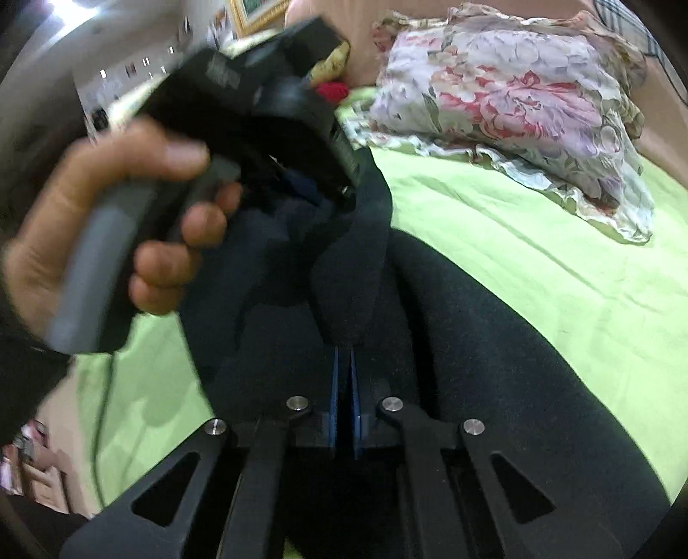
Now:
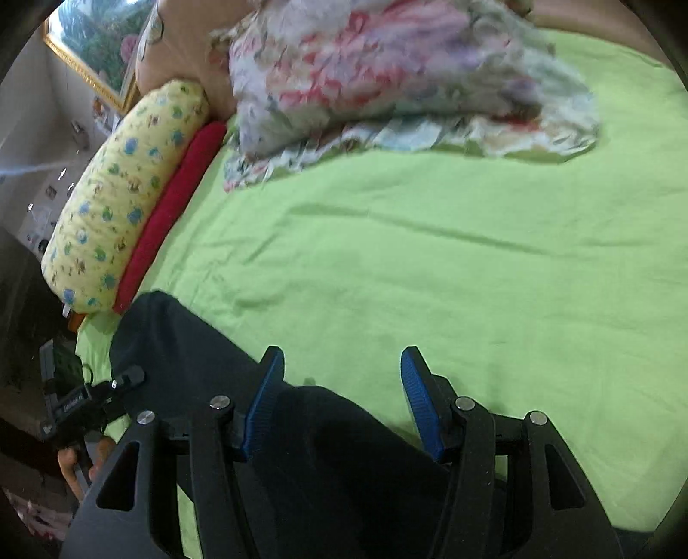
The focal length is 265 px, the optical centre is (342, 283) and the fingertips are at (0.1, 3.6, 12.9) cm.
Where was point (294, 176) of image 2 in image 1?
[419, 156]
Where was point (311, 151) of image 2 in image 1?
[439, 147]
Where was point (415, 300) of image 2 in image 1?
[508, 279]
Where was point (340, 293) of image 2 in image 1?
[453, 249]
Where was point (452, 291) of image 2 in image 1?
[535, 285]
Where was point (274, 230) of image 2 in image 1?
[396, 184]
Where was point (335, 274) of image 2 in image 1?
[448, 235]
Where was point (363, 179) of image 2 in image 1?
[484, 185]
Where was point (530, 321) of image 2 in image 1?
[583, 326]
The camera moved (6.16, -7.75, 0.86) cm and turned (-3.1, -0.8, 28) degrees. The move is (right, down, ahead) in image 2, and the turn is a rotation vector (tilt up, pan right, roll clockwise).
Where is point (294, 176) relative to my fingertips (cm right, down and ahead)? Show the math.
Match in image 1: (419, 156)
Lens distortion: too large to triangulate
Depth by eye ≈ 26.1 cm
Right of the camera ≈ -5.1 cm
Down from the camera ≈ -11.4 cm
From the fingertips = (right, down, depth) - fingertips = (-5.1, -11.4, 26.1) - (0.1, 3.6, 12.9) = (-5.2, -15.0, 13.2) cm
Is that point where the fingertips would close? no
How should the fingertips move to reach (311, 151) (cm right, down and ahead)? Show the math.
Match in image 1: (439, 147)
Lens distortion: too large to triangulate
Depth by eye ≈ 25.8 cm
Right of the camera ≈ -3.2 cm
Down from the camera ≈ -14.2 cm
From the fingertips = (right, down, depth) - fingertips = (-3.2, -14.2, 25.8) - (0.1, 3.6, 12.9) = (-3.3, -17.8, 12.9) cm
Is that point where the fingertips would close? no
